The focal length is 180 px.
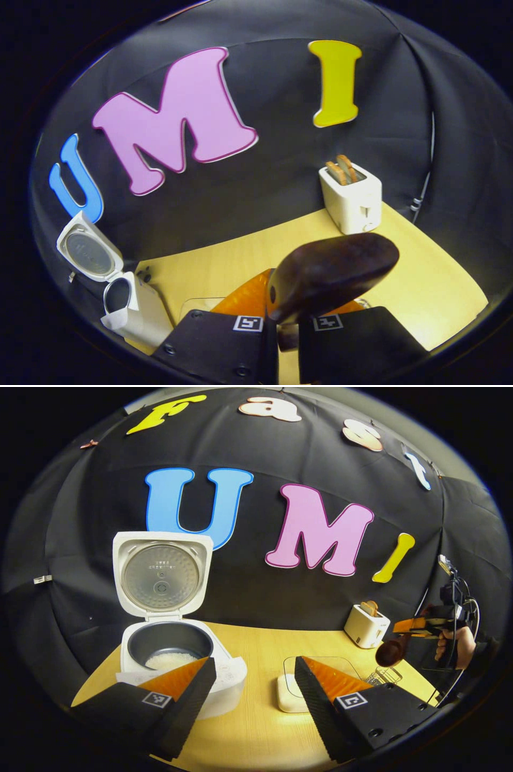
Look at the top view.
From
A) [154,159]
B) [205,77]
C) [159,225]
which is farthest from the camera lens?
[159,225]

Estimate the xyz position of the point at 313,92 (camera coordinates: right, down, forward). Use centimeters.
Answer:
(13.0, -28.7, 34.3)

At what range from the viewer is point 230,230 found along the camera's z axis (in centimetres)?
57.0

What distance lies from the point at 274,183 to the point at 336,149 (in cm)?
22.7

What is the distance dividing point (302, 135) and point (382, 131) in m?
0.29

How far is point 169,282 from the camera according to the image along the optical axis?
1.606 ft

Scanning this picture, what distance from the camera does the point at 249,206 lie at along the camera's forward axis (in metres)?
0.52

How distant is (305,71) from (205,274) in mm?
717

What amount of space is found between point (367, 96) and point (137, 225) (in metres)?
0.88

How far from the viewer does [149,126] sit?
30.1 cm

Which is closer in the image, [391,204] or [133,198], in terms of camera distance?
[133,198]

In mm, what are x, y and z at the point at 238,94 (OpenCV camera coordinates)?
(-46, -239, 314)

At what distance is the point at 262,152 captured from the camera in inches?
16.48

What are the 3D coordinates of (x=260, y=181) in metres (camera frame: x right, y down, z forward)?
(0.009, -0.033, 0.474)

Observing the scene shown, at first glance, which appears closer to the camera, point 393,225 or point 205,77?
point 205,77

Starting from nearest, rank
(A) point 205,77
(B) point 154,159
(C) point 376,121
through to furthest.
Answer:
(A) point 205,77, (B) point 154,159, (C) point 376,121

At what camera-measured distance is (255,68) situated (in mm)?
283

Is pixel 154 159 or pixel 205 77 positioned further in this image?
pixel 154 159

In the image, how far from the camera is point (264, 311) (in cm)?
7.4

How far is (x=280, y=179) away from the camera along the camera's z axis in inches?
18.98

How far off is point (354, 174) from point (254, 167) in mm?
283

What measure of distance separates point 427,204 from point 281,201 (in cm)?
61.4

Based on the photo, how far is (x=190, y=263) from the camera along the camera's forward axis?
1.846ft
